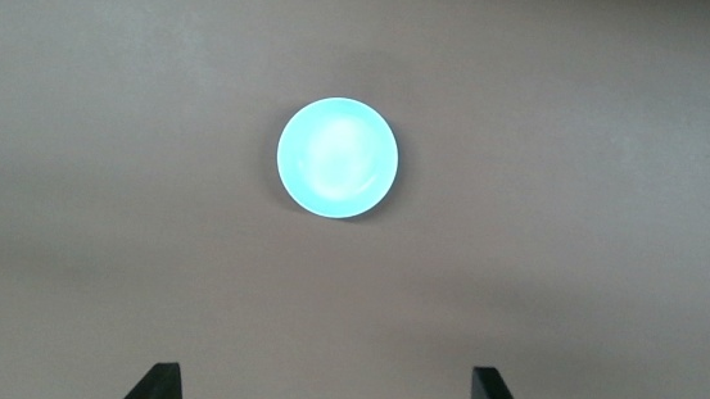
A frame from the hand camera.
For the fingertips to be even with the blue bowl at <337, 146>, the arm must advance 38 cm.
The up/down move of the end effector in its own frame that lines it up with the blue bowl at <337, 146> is 7 cm up.
